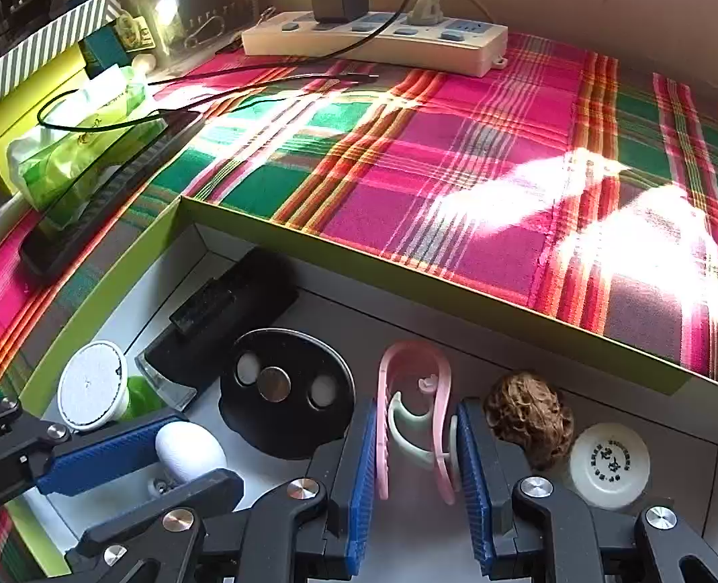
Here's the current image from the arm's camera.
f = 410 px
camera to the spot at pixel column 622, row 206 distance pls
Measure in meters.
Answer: 0.178 meters
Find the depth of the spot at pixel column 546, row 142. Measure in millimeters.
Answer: 215 millimeters
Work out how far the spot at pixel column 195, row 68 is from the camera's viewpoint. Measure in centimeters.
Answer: 38.5 centimeters
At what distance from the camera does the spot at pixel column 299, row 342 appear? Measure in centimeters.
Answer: 12.6 centimeters
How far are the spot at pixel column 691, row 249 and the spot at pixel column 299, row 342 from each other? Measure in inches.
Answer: 7.4 inches
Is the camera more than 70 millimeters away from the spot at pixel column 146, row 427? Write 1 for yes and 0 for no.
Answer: 1
